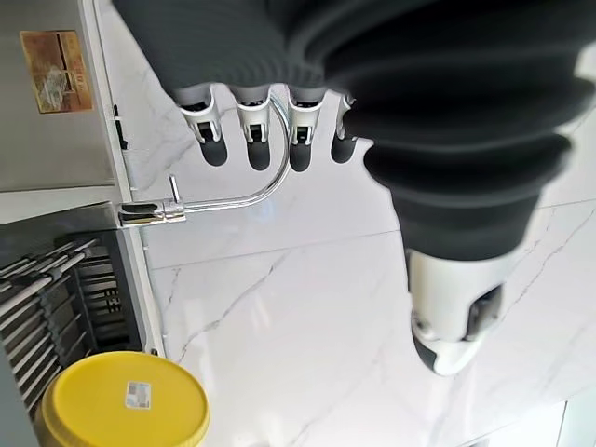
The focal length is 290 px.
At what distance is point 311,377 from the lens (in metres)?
0.801

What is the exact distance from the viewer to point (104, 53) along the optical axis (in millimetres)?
521

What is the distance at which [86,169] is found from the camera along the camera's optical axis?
0.458m

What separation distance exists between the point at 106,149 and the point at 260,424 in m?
0.732

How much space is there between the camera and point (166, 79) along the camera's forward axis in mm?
81

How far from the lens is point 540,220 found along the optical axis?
0.861 m

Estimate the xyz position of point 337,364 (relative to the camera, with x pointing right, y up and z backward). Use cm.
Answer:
(9.2, -35.3, -81.9)

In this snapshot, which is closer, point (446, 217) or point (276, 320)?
point (446, 217)

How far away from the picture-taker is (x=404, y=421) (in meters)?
0.929

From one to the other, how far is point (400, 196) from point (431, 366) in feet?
0.187

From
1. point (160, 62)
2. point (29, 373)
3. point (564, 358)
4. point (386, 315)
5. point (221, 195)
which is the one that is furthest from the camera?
point (564, 358)

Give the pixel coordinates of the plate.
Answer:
(120, 401)

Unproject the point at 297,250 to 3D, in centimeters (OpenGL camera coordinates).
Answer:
(-1.8, -2.9, -72.0)

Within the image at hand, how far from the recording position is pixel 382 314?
83.6 centimetres

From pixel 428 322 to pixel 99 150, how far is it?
0.548 metres

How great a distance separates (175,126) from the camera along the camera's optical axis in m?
0.584

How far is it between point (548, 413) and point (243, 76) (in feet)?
5.166

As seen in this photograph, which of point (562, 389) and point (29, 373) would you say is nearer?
point (29, 373)
